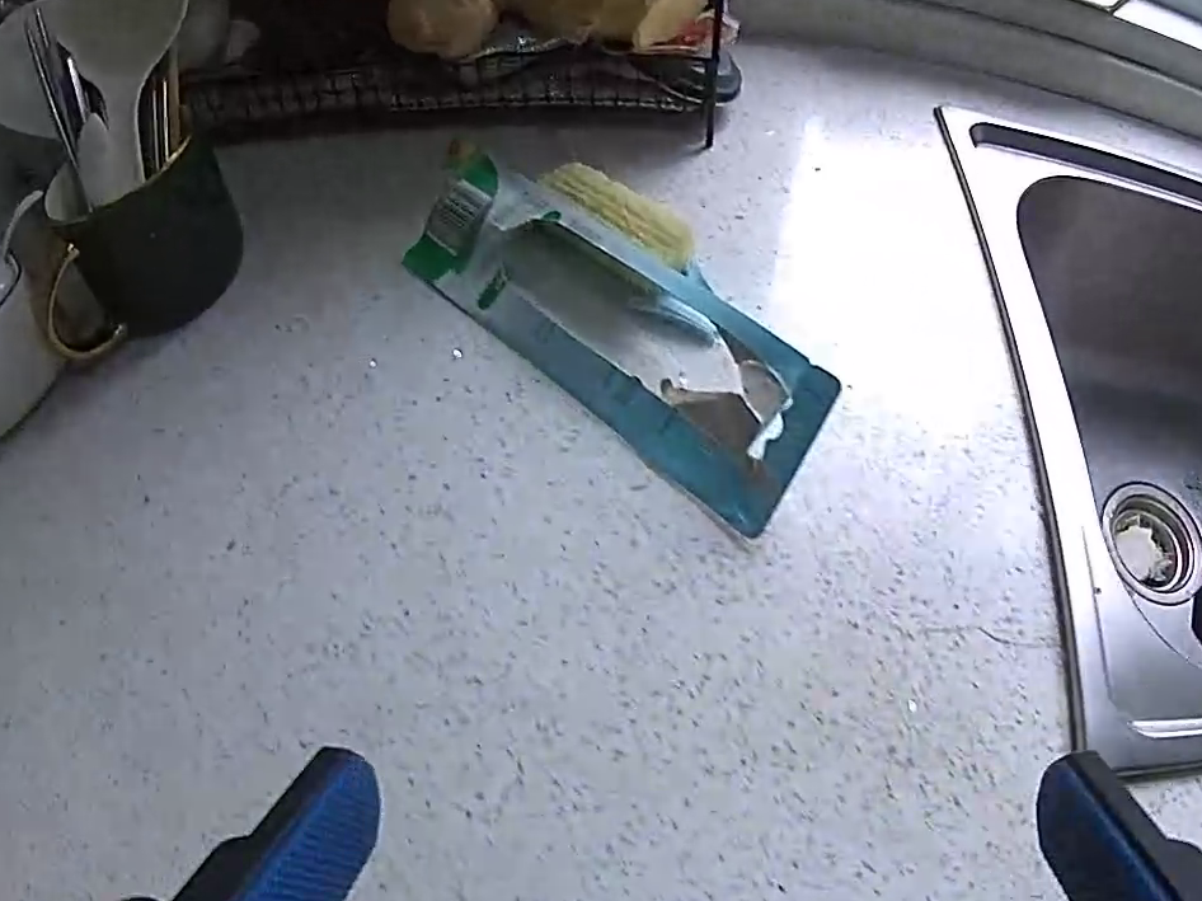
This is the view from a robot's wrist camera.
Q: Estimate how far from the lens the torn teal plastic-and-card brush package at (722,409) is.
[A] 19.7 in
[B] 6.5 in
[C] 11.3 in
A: [C] 11.3 in
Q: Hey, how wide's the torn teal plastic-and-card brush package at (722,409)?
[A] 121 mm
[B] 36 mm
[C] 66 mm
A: [C] 66 mm
